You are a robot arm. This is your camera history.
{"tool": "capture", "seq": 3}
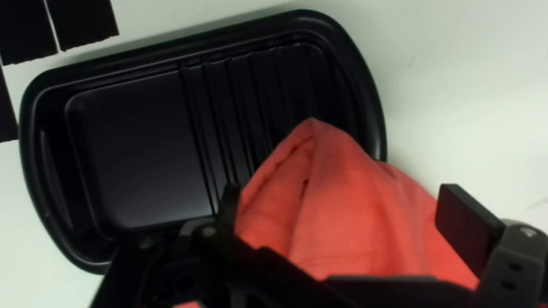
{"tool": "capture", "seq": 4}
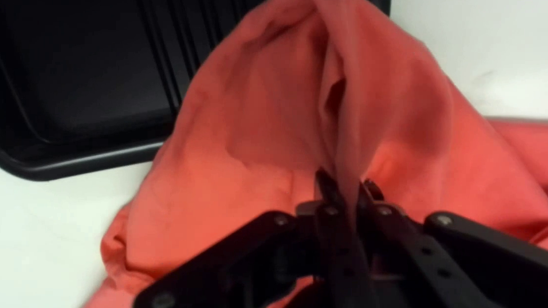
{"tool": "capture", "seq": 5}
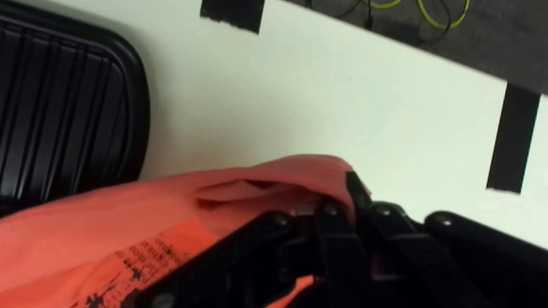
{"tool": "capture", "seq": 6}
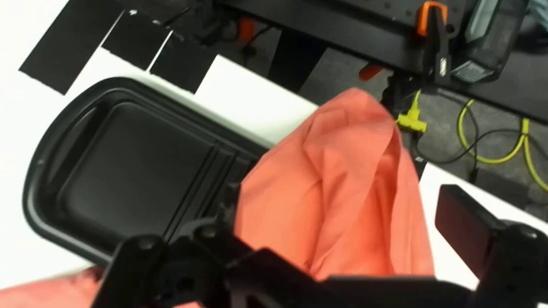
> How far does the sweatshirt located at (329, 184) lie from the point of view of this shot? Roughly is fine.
Around 31 centimetres
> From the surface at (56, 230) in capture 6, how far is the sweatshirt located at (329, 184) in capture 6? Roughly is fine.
Around 23 centimetres
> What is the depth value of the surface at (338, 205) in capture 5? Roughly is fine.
Around 13 centimetres
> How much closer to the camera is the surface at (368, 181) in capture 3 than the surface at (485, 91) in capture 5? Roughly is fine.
18 centimetres
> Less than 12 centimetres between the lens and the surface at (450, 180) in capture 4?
No
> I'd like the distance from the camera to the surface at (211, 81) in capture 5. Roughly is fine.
Around 29 centimetres
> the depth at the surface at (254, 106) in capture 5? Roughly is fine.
Around 31 centimetres
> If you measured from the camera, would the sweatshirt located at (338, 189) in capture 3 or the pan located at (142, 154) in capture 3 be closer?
The sweatshirt
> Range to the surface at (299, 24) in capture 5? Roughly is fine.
Around 32 centimetres
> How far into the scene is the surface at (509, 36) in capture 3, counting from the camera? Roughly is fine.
Around 24 centimetres
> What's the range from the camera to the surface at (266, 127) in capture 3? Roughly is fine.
Around 26 centimetres
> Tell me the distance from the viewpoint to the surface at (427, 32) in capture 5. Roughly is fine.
Around 134 centimetres
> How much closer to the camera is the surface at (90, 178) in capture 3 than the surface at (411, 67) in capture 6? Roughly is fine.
13 centimetres
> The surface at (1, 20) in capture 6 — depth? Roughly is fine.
Around 34 centimetres
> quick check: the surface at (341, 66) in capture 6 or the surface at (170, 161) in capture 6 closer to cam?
The surface at (170, 161) in capture 6
